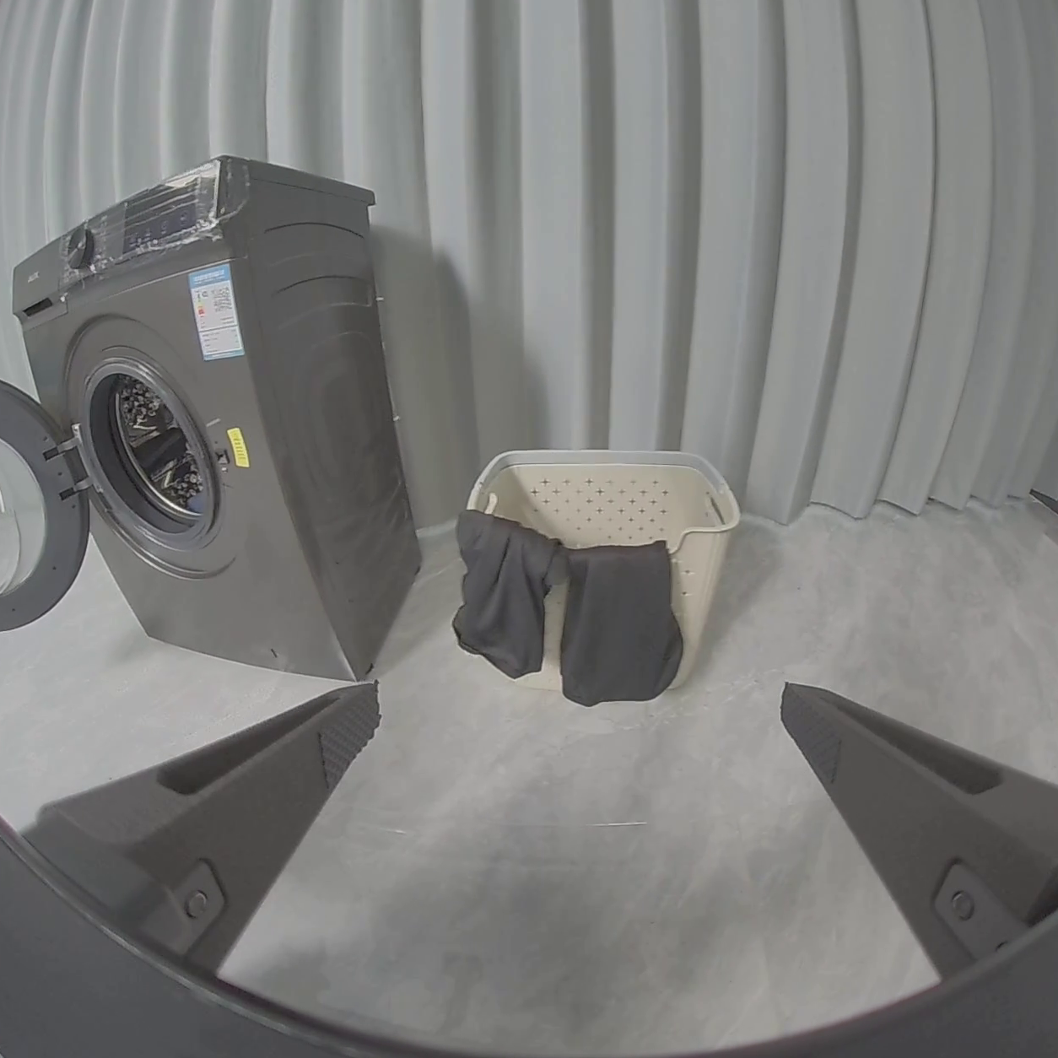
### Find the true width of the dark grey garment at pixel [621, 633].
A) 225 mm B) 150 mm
B

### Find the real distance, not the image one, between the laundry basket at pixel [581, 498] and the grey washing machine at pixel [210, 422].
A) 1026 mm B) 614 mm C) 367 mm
B

